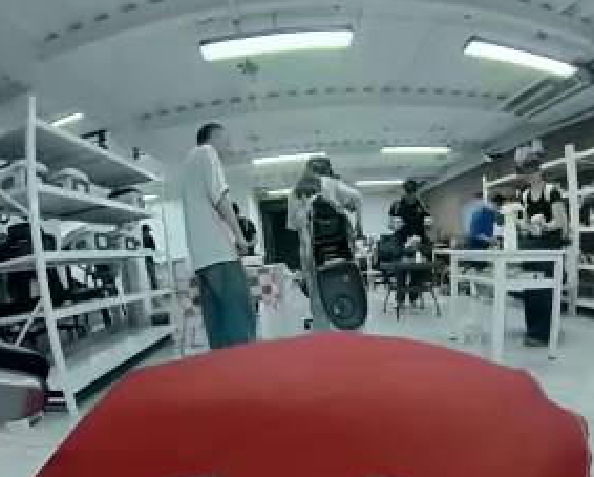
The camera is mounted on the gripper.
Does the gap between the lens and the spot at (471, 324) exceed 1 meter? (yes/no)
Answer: yes
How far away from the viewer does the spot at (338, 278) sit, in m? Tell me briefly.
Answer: Close to 2.03 meters.
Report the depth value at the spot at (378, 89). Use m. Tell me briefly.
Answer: The depth is 4.11 meters.
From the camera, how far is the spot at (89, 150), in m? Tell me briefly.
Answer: Estimated at 2.30 meters.
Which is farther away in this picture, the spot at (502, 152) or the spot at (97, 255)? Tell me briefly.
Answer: The spot at (502, 152).
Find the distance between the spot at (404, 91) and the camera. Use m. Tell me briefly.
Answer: The camera is 4.16 meters from the spot at (404, 91).
